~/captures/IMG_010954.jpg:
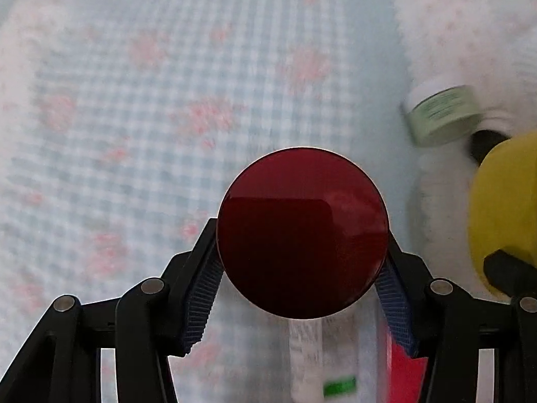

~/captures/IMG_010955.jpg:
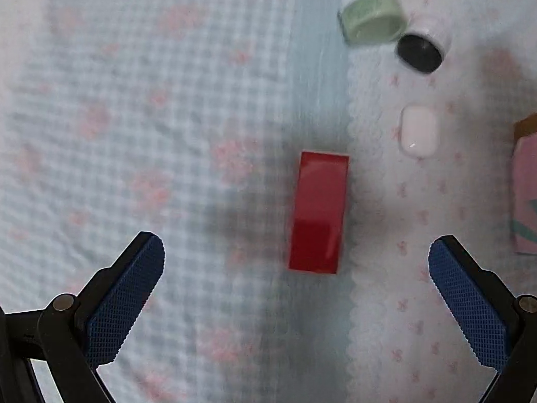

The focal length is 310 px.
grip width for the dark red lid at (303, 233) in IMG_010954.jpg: 5 centimetres.
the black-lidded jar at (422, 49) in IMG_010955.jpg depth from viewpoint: 33 centimetres.
